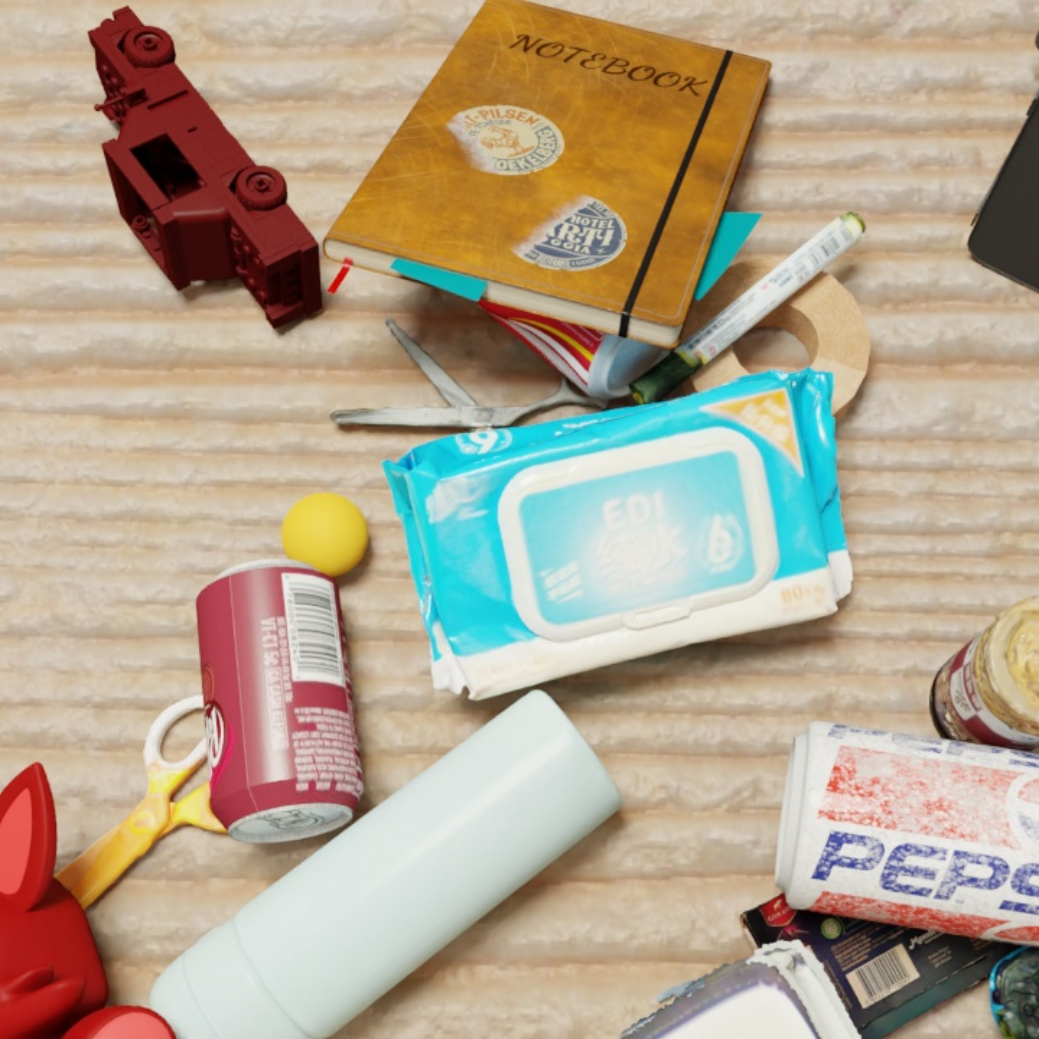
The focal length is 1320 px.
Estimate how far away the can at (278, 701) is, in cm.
58.2
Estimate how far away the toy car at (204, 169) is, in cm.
66.1
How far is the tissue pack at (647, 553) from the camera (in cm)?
60.0
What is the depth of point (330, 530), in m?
0.603
